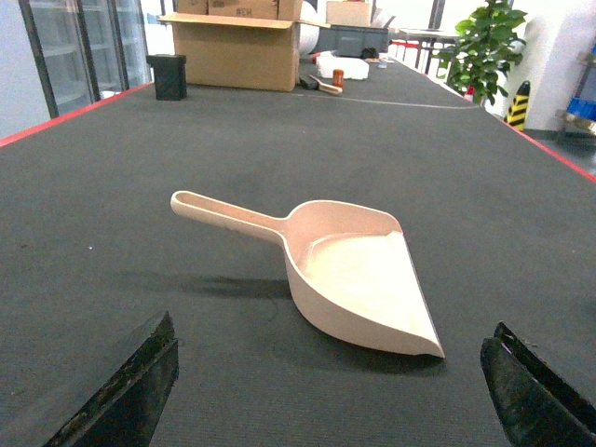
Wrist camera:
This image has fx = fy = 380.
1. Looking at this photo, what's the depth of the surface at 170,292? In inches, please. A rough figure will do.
17 in
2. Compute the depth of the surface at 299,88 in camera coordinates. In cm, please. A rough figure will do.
158 cm
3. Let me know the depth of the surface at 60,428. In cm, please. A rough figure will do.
6 cm
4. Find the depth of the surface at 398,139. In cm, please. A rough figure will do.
101 cm
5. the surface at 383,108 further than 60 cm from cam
yes
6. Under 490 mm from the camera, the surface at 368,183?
no
